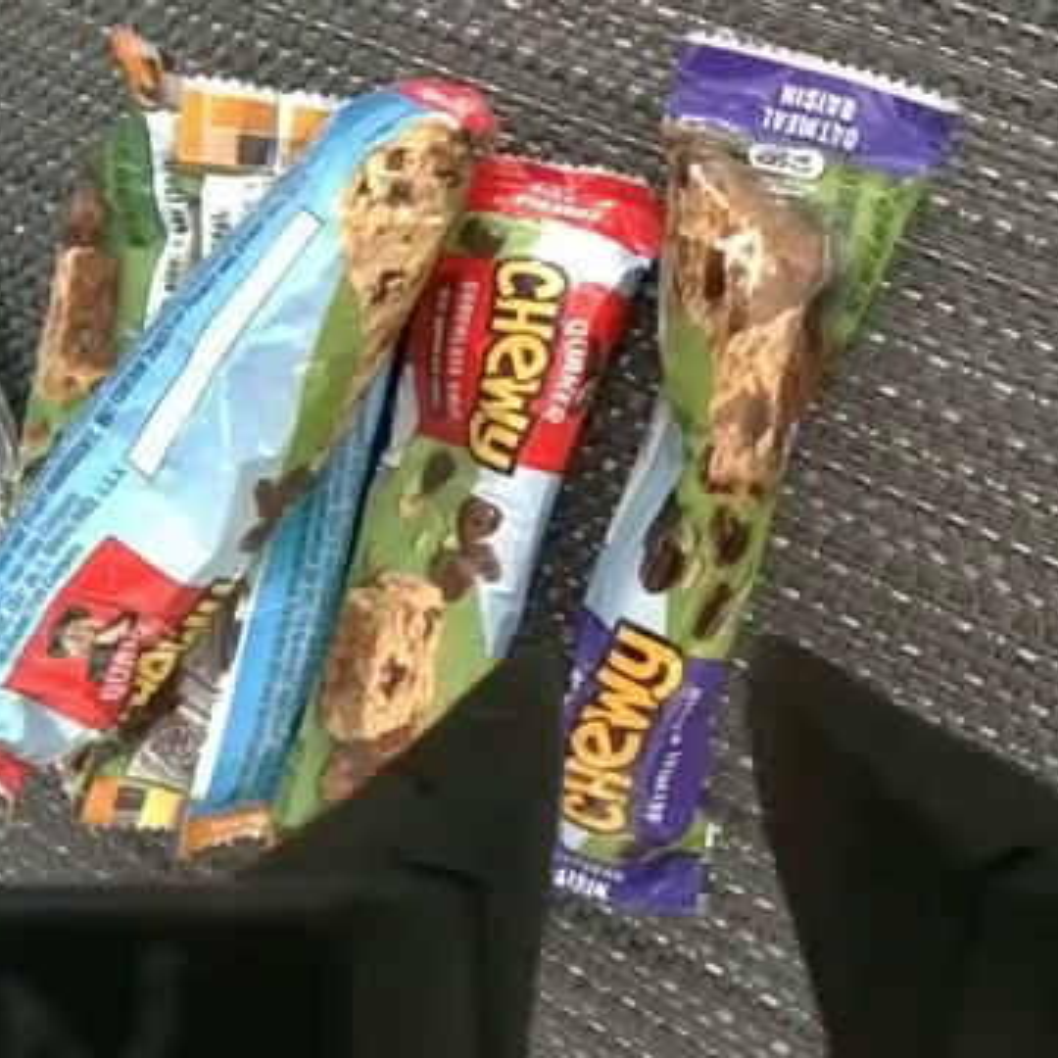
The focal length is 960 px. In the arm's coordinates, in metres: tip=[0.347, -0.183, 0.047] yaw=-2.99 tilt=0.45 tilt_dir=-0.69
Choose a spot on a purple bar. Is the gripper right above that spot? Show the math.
Purple bar: at (712, 442)
Spot straight below the gripper: (711, 654)
Offset right in the picture: about -0.001 m
Offset up in the picture: about 0.029 m
Picture right, in the arm's axes = (cos(yaw), sin(yaw)) = (cos(-2.99), sin(-2.99)) = (-0.989, -0.151)
Picture up, in the arm's axes = (-sin(yaw), cos(yaw)) = (0.151, -0.989)
Move = offset right * picture right + offset up * picture up = -0.001 * (-0.989, -0.151) + 0.029 * (0.151, -0.989) = (0.005, -0.029) m
Target = tip + move = (0.347, -0.183) + (0.005, -0.029) = (0.352, -0.212) m
Distance to move = sqrt(0.005^2 + (-0.029)^2) = 0.029 m
Lined up (within 0.02 m)? 0.029 >= 0.02, so no
